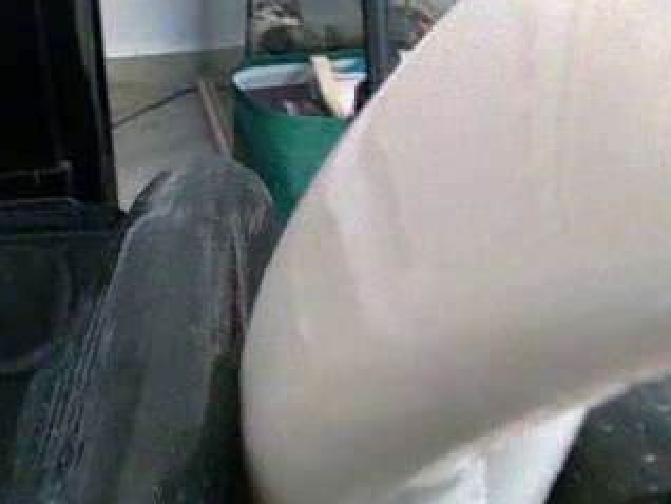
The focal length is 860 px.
- the dustpan handle located at [558, 201] depth from viewpoint (cm): 6.2
- the point at [385, 100] depth from viewpoint (cm): 7.0
- distance camera to the point at [501, 136] (cm): 6.5
- the point at [431, 306] distance to camera (cm): 6.5
- depth to the point at [642, 262] (cm): 6.1
- the point at [547, 95] depth value (cm): 6.4
- the point at [574, 488] depth from viewpoint (cm): 6.7
- distance camera to the point at [222, 275] (cm): 6.9
